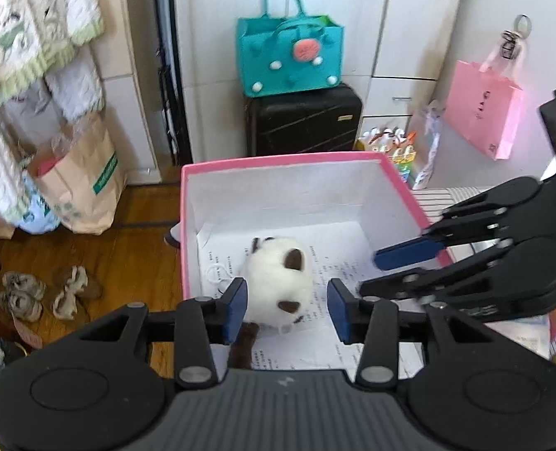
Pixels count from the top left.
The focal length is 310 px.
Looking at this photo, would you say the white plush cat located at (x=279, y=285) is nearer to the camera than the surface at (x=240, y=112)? Yes.
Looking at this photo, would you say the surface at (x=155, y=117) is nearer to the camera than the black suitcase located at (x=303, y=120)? No.
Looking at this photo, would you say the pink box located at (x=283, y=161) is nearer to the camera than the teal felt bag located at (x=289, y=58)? Yes.
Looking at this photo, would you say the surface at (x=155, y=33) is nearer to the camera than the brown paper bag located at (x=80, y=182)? No.
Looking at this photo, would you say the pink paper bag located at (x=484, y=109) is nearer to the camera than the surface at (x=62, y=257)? Yes.
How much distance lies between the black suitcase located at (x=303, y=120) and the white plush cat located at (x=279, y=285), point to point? 717 millimeters.
